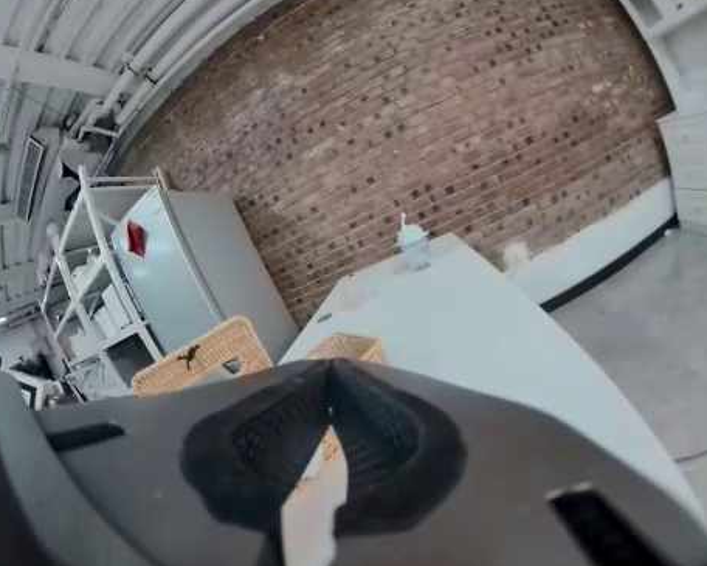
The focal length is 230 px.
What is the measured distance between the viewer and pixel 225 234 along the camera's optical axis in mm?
1120

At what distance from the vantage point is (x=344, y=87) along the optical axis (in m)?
1.012

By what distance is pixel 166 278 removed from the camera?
2.873 ft

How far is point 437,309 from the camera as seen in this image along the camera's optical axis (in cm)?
53.3

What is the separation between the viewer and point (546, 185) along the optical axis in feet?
3.409

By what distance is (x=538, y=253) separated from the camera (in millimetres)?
1180

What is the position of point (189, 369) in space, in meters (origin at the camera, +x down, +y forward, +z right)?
(0.121, 0.263, -0.209)

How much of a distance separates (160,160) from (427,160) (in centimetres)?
195.2

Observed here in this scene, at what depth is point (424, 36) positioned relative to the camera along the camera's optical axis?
840 mm

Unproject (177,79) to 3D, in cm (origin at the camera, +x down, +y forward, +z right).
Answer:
(-147.3, 104.8, -131.1)

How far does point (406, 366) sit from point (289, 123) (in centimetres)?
136.5

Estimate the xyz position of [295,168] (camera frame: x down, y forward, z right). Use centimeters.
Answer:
(-66.0, 121.5, -33.4)

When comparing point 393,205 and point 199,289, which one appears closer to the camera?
point 199,289

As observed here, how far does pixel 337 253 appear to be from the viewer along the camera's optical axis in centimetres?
135.8

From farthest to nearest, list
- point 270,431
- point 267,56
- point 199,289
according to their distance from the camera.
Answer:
1. point 267,56
2. point 199,289
3. point 270,431

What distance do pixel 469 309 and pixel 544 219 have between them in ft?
3.707

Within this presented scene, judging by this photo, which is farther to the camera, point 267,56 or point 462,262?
point 267,56

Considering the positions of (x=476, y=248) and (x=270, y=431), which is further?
(x=476, y=248)

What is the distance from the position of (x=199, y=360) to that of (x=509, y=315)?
1.624 feet

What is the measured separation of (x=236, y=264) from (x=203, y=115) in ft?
3.666

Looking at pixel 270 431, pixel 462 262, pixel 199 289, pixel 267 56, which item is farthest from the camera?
pixel 267 56

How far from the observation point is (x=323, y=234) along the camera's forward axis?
52.45 inches

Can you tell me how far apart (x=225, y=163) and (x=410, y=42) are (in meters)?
1.355
